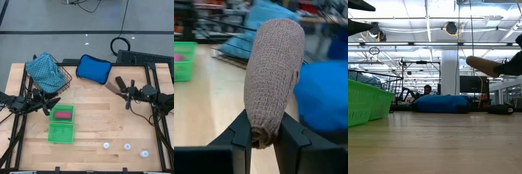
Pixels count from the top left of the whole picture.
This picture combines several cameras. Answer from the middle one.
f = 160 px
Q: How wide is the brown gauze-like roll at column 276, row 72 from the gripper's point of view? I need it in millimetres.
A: 31 millimetres
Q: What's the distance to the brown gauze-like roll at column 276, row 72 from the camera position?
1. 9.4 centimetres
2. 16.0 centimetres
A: 1
